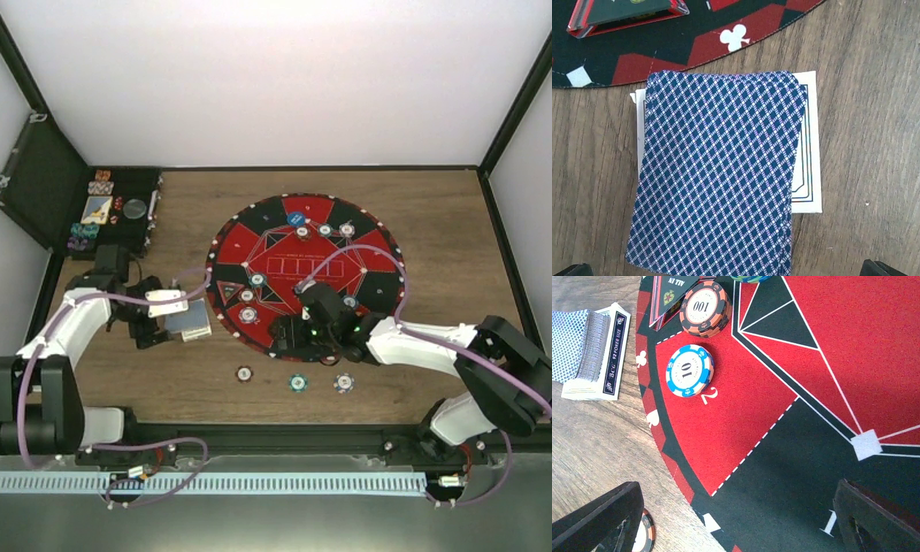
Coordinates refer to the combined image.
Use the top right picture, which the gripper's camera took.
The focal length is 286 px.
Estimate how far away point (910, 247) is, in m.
0.140
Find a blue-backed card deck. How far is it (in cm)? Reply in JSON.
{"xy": [719, 175], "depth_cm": 11.5}
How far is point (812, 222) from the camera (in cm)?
14.8
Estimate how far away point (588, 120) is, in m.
0.170
